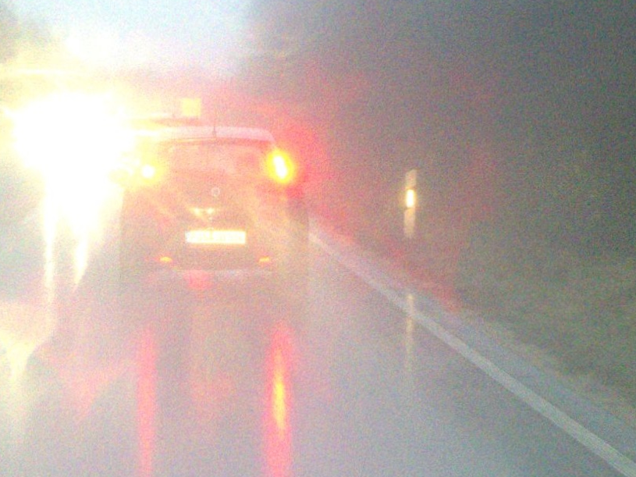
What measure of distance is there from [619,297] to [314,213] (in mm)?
2942

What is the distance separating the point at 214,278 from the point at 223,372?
0.79 m

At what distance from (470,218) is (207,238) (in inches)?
368

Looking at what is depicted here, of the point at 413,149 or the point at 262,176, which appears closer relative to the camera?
the point at 262,176

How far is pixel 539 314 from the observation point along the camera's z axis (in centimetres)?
2087

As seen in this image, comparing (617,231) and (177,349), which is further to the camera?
(617,231)

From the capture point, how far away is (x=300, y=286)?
22480 millimetres

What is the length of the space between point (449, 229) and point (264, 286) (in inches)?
360

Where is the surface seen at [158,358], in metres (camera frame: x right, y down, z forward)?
(-1.33, 1.00, 22.43)

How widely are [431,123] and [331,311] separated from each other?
371 inches

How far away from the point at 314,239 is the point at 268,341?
3.06ft

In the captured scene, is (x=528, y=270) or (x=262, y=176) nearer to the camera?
(x=262, y=176)

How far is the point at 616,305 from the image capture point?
2079 cm

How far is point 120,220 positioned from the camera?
22.4 meters

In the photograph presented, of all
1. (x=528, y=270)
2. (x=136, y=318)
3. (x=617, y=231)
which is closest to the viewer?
(x=136, y=318)

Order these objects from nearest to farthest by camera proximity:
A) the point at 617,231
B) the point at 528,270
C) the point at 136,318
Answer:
the point at 136,318, the point at 528,270, the point at 617,231

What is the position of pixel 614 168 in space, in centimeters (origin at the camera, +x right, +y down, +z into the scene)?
(419, -99, 3805)

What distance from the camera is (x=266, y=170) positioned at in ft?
73.5

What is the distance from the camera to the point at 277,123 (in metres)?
22.3

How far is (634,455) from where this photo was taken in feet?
41.1

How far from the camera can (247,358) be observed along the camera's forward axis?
22451 millimetres

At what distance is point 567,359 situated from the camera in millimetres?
17314

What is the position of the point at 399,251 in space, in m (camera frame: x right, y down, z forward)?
(0.96, 0.16, 31.34)
